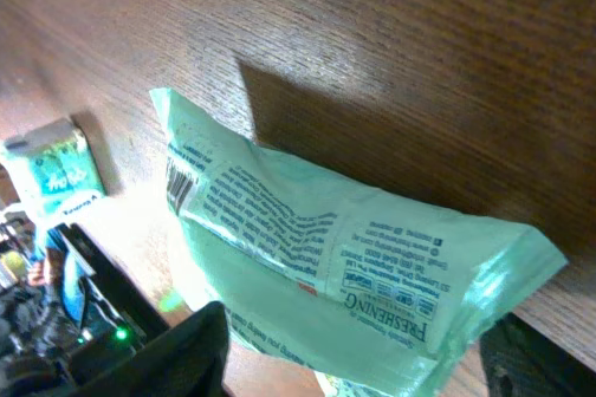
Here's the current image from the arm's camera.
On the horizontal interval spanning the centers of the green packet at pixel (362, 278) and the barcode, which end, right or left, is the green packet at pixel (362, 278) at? Right.
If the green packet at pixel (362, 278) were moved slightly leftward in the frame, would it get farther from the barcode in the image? No.
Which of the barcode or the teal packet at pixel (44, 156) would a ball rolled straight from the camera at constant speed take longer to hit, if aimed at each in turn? The teal packet.
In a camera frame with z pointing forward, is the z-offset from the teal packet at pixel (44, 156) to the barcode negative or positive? Negative.
